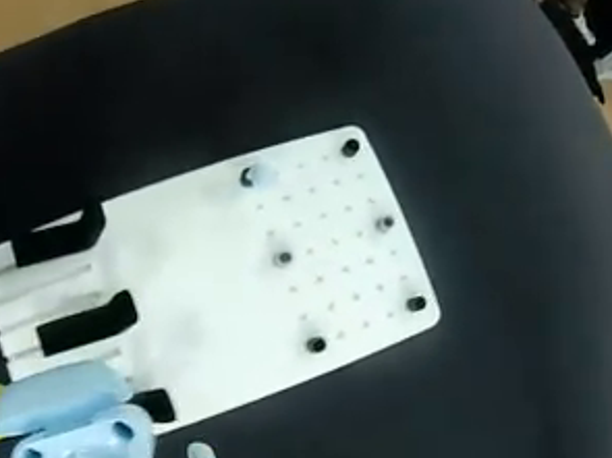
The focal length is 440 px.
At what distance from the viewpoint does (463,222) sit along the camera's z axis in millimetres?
344

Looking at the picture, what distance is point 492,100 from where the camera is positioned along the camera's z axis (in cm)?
39.5

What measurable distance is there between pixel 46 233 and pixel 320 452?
0.763ft

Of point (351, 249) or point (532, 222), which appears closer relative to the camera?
point (351, 249)

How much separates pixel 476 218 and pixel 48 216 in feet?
1.08

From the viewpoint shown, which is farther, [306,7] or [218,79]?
[306,7]

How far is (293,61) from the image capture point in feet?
1.15

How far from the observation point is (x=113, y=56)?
31.8cm

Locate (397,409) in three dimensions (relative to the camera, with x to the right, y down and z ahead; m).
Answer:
(0.069, 0.123, 0.290)

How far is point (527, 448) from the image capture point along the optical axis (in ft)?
1.01

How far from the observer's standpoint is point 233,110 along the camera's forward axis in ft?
1.06

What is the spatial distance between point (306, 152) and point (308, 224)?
0.06m

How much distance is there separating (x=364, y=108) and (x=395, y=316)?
0.544ft

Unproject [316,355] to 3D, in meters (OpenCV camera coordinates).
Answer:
(0.008, 0.082, 0.282)

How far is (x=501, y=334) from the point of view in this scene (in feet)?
1.07

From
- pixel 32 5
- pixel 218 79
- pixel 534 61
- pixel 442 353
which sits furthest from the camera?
pixel 32 5

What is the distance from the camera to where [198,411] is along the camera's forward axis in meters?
0.25

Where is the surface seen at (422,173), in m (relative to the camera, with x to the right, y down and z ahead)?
(0.094, -0.047, 0.347)

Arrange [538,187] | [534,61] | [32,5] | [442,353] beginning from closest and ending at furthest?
[442,353] → [538,187] → [534,61] → [32,5]

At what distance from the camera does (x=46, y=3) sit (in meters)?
1.16

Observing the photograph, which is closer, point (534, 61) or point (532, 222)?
point (532, 222)

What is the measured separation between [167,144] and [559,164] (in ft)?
1.22

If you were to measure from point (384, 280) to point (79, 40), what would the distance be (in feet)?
1.03
